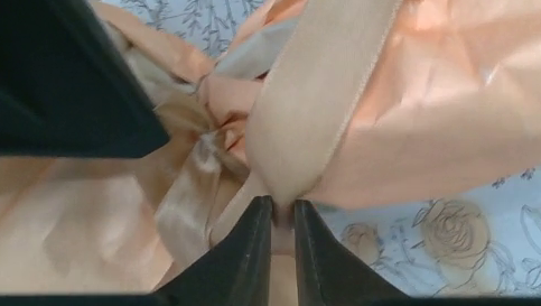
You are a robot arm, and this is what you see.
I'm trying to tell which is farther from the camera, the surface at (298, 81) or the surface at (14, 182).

the surface at (14, 182)

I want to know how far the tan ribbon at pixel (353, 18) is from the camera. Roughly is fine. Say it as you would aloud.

thirteen centimetres

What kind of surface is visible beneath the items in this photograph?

The items rest on a pale surface with a floral pattern that includes roses.

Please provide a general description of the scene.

A dark gripper is closed on a length of tan ribbon-like material in the midst of peach and beige folds. A dark object enters the view from the upper left, and a pale patterned surface is visible around the edges.

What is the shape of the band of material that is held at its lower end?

It is a long, flat strip that narrows where it is pinched.

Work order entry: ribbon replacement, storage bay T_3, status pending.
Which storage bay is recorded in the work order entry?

Storage bay T_3

